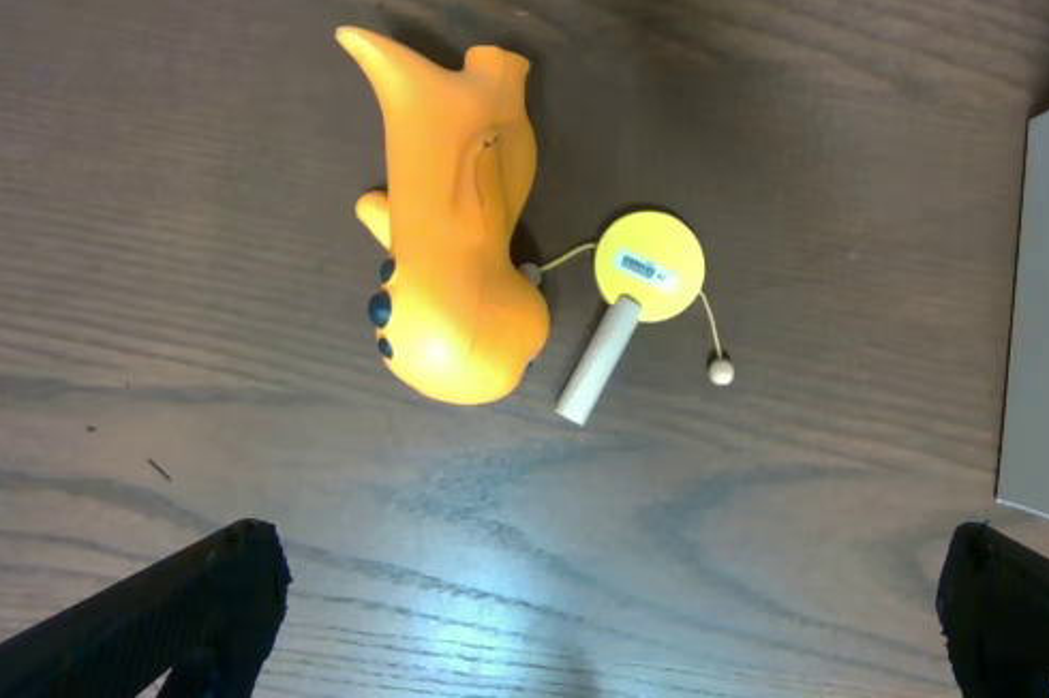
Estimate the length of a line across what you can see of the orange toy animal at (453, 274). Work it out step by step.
Actual span: about 13.1 cm
Opposite edges: (433, 62), (466, 403)
Span in pixels = sqrt((466 - 433)^2 + (403 - 62)^2) = 343 px
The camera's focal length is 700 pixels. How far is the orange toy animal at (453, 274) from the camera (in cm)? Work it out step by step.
Depth = focal length * actual span / span in pixels = 700 * 13.1 / 343 = 26.7 cm
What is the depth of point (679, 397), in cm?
32.0
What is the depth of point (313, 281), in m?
0.314
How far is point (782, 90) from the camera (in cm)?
33.2
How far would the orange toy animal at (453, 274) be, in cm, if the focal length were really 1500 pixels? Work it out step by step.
Depth = focal length * actual span / span in pixels = 1500 * 13.1 / 343 = 57.3 cm
